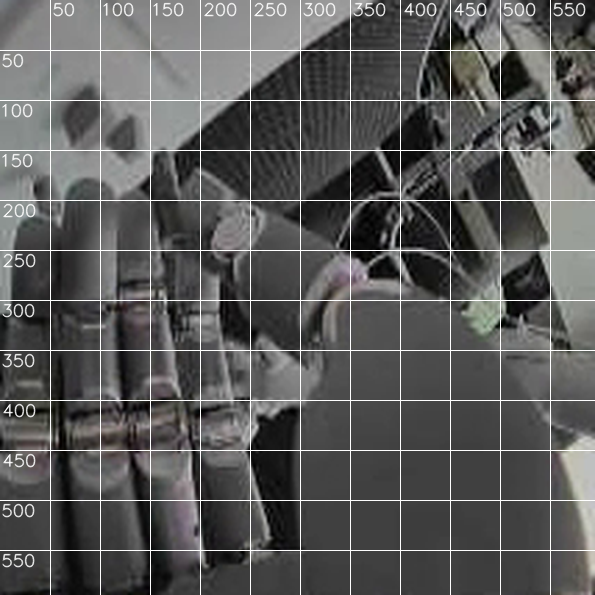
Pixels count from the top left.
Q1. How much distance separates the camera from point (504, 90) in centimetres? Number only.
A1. 135.9

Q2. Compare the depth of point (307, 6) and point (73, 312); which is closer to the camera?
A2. point (73, 312)

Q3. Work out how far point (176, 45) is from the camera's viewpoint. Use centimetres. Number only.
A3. 17.5

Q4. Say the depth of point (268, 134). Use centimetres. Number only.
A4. 35.9

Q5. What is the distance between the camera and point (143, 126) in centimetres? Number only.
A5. 21.5

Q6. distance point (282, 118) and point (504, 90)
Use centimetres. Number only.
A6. 146.0

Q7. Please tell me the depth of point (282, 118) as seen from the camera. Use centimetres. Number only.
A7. 34.6

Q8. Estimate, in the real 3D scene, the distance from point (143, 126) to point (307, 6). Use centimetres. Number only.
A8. 12.0

